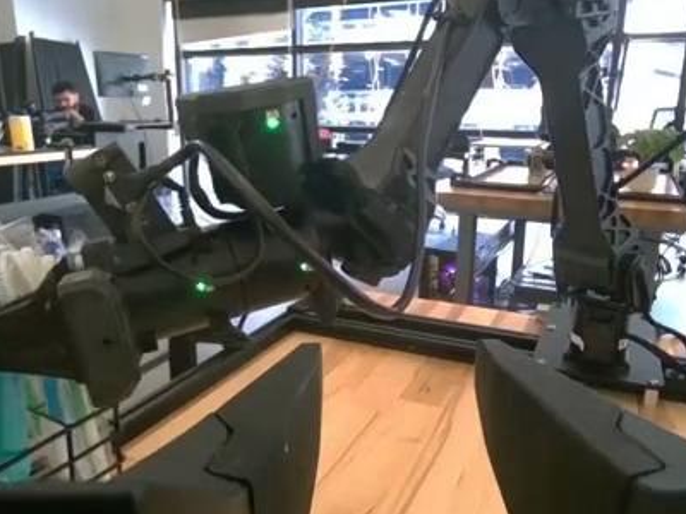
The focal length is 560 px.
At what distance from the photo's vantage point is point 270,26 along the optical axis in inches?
187.83

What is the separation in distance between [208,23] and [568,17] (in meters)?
5.097

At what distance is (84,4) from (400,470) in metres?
5.048

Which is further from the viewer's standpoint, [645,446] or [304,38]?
[304,38]

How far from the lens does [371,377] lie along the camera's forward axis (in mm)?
598

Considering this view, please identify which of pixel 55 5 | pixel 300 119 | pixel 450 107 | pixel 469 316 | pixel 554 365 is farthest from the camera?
pixel 55 5

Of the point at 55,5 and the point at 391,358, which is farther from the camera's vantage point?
the point at 55,5

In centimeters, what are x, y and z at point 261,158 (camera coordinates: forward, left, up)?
(29.8, 4.3, 5.3)

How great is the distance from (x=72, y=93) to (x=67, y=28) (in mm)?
1090

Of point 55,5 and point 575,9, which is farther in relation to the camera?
point 55,5

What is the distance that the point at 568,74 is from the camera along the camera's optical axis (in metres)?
0.450

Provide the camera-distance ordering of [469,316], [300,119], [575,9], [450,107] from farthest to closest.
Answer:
[469,316], [575,9], [450,107], [300,119]

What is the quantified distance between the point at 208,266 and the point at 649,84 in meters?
4.005

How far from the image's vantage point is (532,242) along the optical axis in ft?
9.594

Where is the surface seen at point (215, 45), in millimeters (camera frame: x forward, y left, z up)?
(4956, 1139, 1889)

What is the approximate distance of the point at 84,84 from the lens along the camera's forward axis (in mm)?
3855

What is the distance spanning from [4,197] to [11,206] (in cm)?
9.2

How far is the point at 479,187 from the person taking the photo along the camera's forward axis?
198.2 cm

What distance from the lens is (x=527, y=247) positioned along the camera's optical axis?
9.565ft

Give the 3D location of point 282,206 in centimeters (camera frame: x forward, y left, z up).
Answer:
(31.2, 3.4, 2.8)

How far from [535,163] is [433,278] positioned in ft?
2.134

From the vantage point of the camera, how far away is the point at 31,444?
1.036 ft

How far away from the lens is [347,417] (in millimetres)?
521
